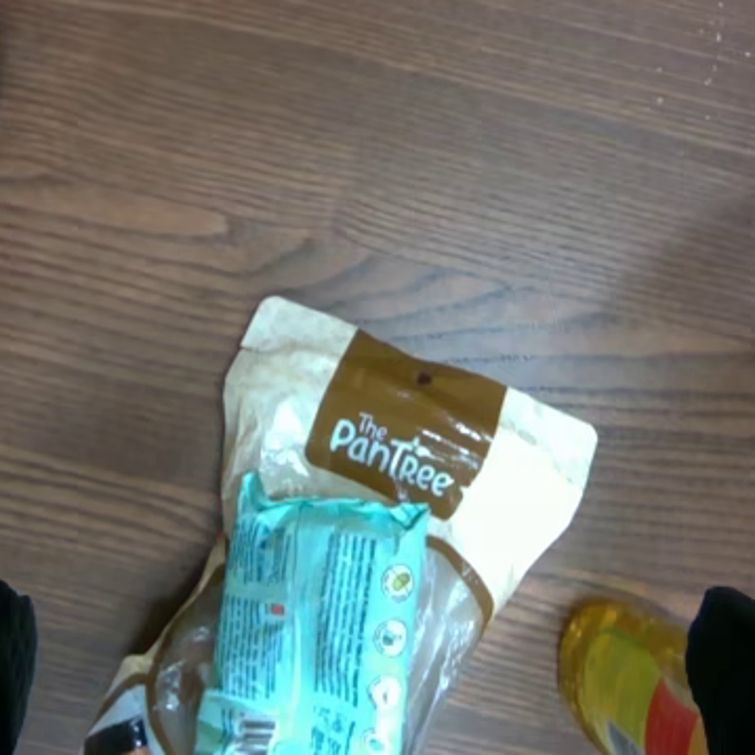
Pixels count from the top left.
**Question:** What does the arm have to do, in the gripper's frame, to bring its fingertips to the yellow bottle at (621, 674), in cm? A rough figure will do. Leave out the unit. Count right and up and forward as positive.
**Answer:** [+10, -14, +11]

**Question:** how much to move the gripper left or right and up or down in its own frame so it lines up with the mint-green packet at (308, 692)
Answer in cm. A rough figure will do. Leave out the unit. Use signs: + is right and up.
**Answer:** [-1, -14]

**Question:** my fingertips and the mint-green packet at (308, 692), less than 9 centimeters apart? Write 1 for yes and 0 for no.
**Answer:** 0

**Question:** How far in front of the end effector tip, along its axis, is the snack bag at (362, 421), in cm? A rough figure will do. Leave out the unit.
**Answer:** 17

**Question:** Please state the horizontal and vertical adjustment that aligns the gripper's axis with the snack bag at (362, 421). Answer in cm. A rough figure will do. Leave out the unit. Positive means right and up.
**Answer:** [+1, -6]

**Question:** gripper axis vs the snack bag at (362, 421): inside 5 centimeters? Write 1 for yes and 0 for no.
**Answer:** 0

